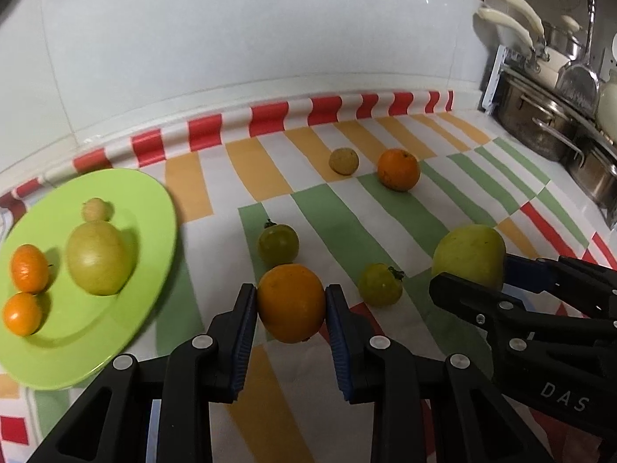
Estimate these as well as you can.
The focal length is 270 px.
If the picture were mirrored horizontally, on which side of the large green fruit seen at (x=98, y=257) would the small yellowish fruit seen at (x=343, y=161) show up, right or left?
left

Suppose the large green fruit seen at (x=98, y=257) were placed in the small yellowish fruit seen at (x=343, y=161)'s spot. Would it appear larger in the camera image than it does now?
no

A mislabeled point sits on the small pale fruit seen at (x=96, y=210) although it was supposed to mark the small yellowish fruit seen at (x=343, y=161). Is the mistake an offset to the right or left?
left

Suppose the small yellowish fruit seen at (x=343, y=161) were placed in the orange seen at (x=291, y=303)'s spot. Would it appear larger in the camera image than it does now?
yes

Is there more horizontal room between the large green fruit seen at (x=98, y=257) and the left edge of the photo than between it and the right edge?
no

Taking x to grow rightward, would the offset dx = x_centre - x_object for the green plate seen at (x=74, y=347) be negative or positive?
positive

